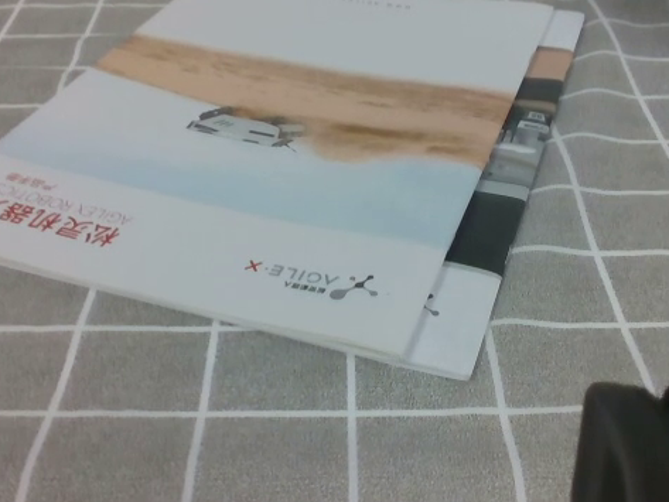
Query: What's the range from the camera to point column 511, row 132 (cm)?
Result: 39.4 cm
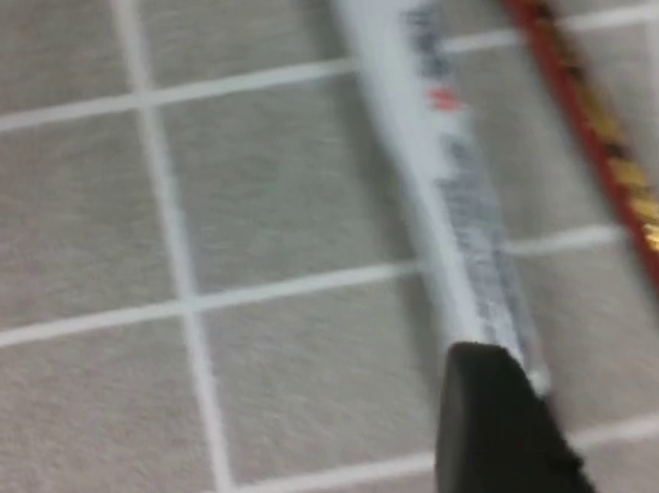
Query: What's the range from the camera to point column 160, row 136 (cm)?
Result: 16.5 cm
